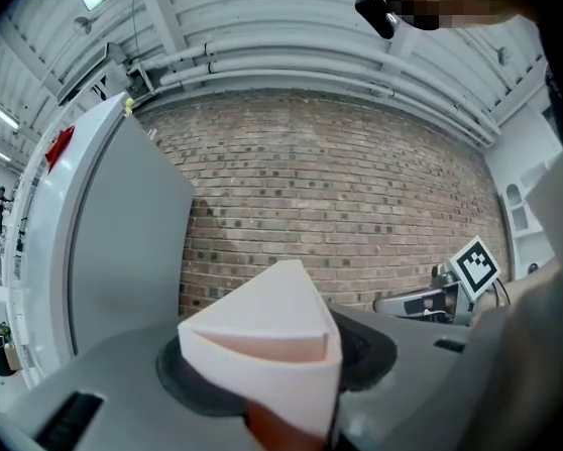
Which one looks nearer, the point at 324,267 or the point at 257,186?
the point at 324,267

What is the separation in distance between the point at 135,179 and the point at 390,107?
75.79 inches

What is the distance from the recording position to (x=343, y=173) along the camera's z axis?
2.743 ft

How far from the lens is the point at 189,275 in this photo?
66.8cm

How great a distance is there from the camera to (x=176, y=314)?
541mm

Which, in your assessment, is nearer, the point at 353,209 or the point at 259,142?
the point at 353,209

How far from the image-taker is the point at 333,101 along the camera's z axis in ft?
3.35

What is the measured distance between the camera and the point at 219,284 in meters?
0.67

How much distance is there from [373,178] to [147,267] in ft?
3.91

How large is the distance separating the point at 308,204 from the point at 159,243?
27.24 inches

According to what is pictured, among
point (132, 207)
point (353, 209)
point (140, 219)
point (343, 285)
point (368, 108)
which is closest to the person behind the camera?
point (132, 207)

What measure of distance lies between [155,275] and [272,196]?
638mm

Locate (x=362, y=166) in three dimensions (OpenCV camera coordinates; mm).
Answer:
(502, -362, 854)

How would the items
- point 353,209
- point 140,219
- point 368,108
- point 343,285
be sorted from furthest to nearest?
point 368,108 → point 353,209 → point 343,285 → point 140,219

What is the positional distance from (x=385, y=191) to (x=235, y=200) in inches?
34.55

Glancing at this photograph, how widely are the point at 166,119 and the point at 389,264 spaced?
1937mm

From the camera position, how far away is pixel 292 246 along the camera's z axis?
72.4 centimetres

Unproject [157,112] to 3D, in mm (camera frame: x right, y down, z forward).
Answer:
(-1155, -1093, 994)

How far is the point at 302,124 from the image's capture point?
0.93 m

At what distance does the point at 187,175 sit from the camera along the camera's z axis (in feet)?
2.66

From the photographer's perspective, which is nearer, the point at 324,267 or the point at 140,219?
the point at 140,219

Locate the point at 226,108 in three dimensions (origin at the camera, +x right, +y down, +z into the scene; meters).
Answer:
(-0.413, -0.911, 0.969)

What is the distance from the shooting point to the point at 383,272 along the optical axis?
70.0 cm
